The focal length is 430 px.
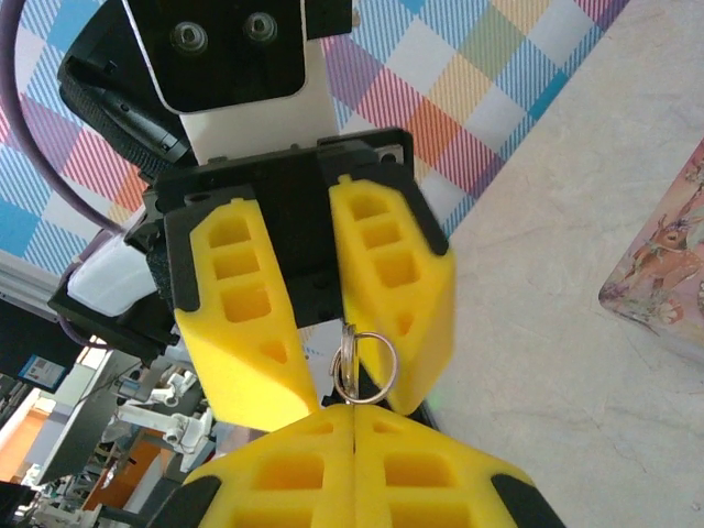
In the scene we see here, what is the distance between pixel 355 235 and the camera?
11.3cm

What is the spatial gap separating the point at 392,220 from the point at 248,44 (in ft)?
0.195

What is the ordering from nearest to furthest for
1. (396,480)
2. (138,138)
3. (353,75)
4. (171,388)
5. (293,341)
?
(396,480) < (293,341) < (138,138) < (353,75) < (171,388)

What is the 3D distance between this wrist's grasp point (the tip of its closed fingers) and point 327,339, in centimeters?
80.8

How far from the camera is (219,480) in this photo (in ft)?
0.208

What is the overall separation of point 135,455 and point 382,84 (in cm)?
350.4

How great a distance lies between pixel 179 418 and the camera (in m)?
1.381

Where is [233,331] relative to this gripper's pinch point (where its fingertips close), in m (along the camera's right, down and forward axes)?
(-0.026, -0.021, 0.002)

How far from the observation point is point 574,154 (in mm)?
587

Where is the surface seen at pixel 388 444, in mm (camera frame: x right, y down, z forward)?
(7, 30, 73)

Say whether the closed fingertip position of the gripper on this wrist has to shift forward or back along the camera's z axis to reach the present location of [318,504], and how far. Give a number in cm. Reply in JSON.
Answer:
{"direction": "back", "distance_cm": 3.4}

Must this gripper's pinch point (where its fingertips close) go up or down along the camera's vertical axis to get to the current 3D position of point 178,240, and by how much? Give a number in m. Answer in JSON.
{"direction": "up", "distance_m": 0.042}

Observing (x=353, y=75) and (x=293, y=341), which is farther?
(x=353, y=75)

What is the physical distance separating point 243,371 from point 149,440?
12.138ft

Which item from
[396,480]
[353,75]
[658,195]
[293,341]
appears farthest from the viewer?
[353,75]

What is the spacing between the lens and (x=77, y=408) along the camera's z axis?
35.84 inches

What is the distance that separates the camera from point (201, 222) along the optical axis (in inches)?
4.59

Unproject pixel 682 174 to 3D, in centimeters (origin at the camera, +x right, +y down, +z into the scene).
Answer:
(26.1, -7.1, 33.3)

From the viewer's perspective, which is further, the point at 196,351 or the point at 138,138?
the point at 138,138

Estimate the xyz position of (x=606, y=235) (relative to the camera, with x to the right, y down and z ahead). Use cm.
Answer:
(28.8, -3.3, 47.5)

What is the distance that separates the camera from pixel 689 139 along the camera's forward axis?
1.464 ft

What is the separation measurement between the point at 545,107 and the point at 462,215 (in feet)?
0.786

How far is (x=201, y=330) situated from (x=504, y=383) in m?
0.473

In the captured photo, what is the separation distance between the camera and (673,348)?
360 mm

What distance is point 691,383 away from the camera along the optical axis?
0.337m

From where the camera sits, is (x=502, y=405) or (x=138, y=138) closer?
(x=138, y=138)
